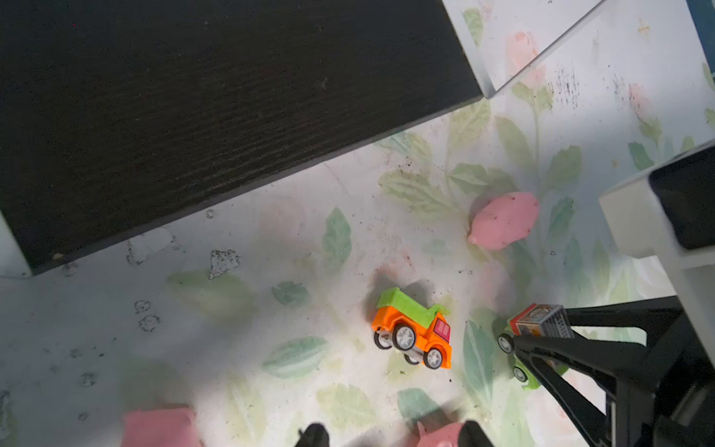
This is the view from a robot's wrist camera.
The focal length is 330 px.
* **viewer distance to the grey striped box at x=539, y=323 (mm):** 198
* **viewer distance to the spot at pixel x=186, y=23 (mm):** 188
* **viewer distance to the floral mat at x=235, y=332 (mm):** 180
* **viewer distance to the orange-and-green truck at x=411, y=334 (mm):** 178
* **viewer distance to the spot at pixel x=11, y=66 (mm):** 163
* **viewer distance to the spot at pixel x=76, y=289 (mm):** 164
